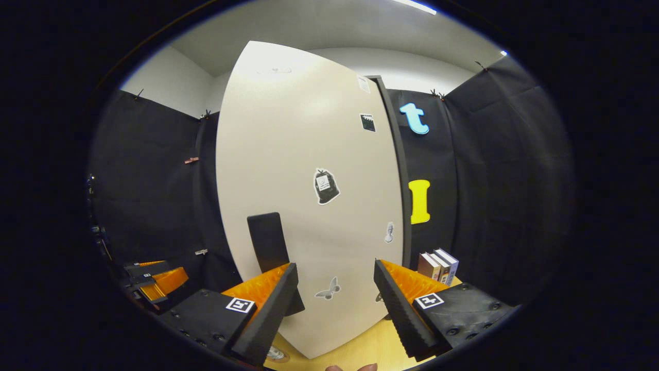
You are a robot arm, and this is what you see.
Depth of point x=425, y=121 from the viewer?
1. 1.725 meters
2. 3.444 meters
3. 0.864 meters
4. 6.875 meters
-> 3
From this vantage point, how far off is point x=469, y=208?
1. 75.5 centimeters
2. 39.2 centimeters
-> 1
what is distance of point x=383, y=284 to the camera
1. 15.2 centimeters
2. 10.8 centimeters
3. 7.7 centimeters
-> 2
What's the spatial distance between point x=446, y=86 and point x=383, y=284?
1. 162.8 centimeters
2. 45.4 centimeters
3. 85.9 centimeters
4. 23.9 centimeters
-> 1
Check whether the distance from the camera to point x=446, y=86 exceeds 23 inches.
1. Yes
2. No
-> 1
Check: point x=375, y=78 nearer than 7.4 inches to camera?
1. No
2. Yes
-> 1
